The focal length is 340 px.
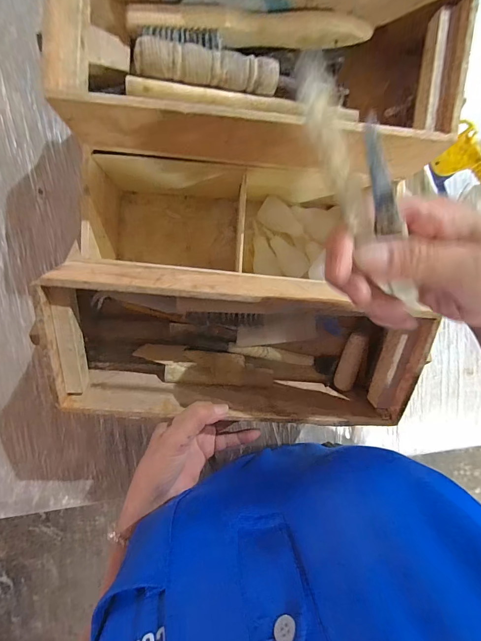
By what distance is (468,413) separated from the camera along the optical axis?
46.8cm

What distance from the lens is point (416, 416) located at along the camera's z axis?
46.3 cm

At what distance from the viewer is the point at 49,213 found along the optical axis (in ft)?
1.408

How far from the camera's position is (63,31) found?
265 mm

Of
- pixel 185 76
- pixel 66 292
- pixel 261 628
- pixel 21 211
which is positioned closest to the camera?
pixel 261 628

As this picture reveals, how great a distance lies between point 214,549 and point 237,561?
0.052 ft

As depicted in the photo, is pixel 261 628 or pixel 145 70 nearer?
pixel 261 628

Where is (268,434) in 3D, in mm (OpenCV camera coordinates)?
(37, 159, 448)

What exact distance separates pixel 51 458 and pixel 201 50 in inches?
18.80

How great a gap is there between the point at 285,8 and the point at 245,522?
390mm

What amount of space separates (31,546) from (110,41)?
1501mm

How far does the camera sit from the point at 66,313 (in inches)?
10.11

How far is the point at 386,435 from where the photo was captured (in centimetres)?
45.5

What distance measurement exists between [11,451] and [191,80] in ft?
1.551

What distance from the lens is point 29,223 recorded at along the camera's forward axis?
42.7 cm

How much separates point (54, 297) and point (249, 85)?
23.4 centimetres

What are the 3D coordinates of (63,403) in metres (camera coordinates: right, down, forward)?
(-0.147, 0.071, 0.271)

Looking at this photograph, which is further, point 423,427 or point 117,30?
point 423,427

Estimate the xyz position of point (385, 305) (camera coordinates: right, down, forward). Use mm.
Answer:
(82, -6, 198)

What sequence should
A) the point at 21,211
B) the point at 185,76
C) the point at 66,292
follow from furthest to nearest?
the point at 21,211, the point at 185,76, the point at 66,292

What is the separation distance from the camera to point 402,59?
321 millimetres

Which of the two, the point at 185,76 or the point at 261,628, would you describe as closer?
the point at 261,628

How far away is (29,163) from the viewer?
1.397 feet
